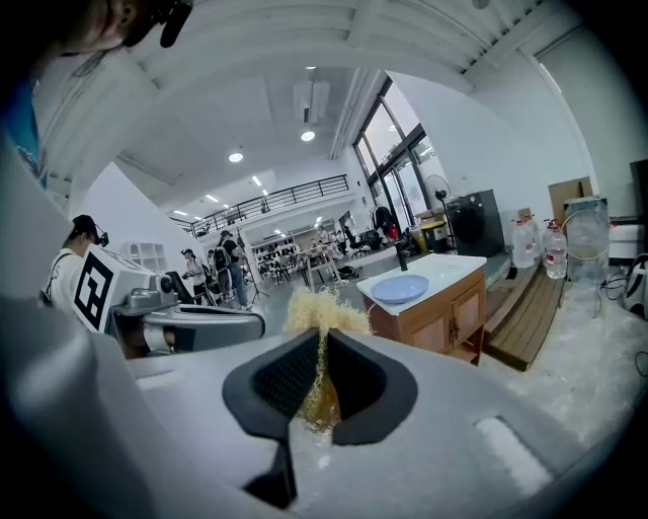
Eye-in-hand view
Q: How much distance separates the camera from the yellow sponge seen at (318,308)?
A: 4.3 inches
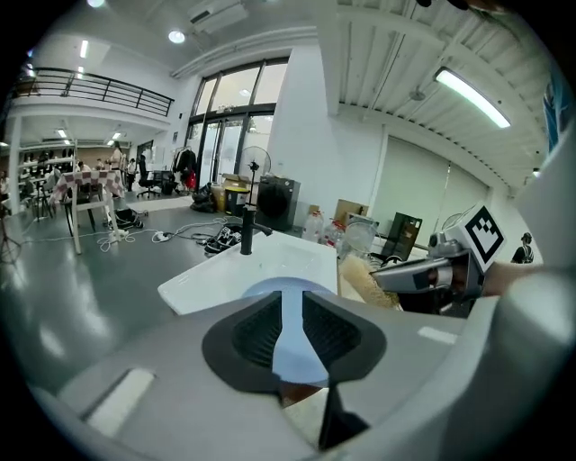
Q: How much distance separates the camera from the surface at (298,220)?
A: 112.7 inches
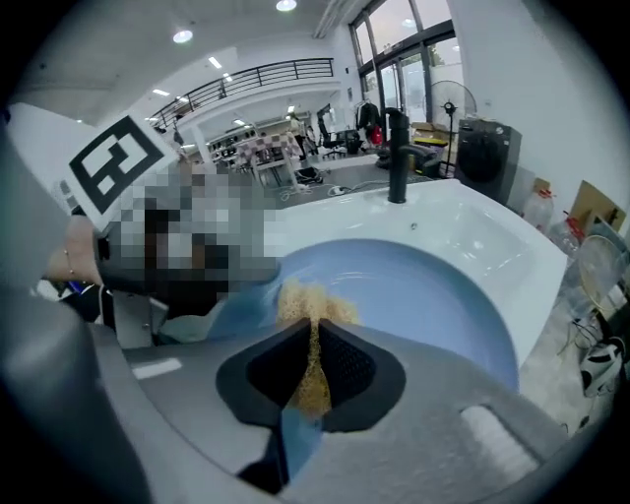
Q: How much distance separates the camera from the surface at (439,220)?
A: 10.2 inches
